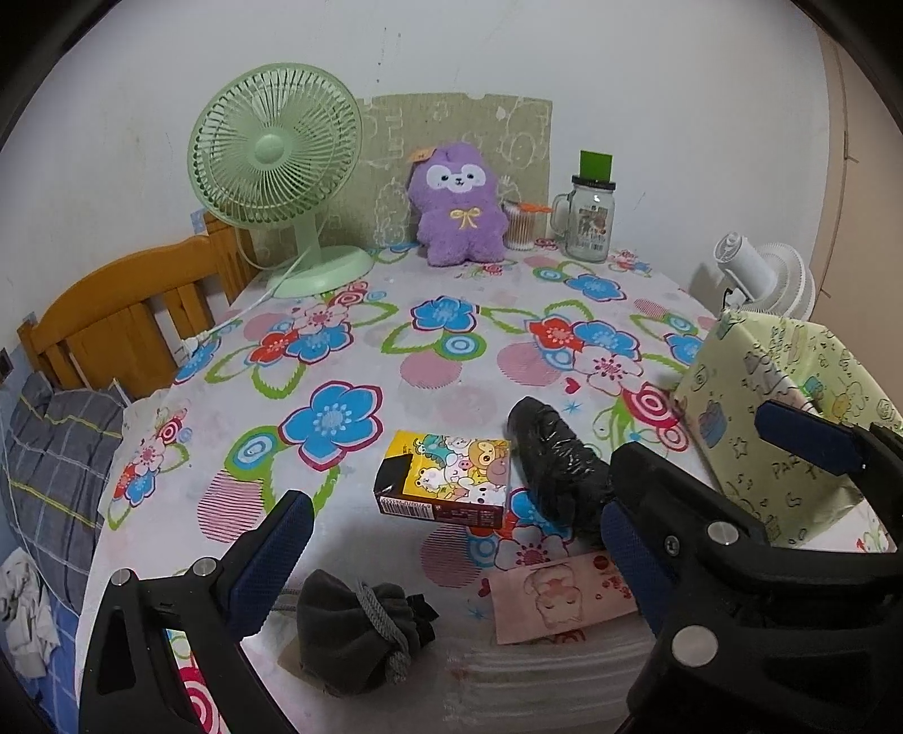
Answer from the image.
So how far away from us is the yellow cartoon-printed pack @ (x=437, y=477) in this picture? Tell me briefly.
That's 189 mm.
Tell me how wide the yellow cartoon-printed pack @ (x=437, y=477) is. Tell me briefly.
51 mm wide.
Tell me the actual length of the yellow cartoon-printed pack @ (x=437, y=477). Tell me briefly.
Probably 74 mm.
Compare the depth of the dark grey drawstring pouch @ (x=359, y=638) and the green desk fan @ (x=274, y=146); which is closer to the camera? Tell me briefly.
The dark grey drawstring pouch, by the look of it.
